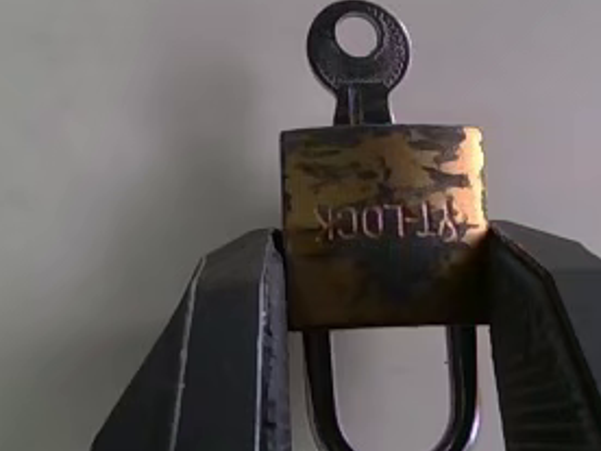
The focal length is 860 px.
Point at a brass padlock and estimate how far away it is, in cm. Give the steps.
Location: (384, 197)
Endpoints: (284, 248), (484, 243)
Apparent size = √((484 - 284)² + (248 - 243)²) = 200 px
True size ≈ 2.2 cm
Distance = focal length · true size / apparent size = 860 · 2.2 / 200 = 9.5 cm
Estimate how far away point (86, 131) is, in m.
0.118
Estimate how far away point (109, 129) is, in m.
0.119
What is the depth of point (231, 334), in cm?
7.4
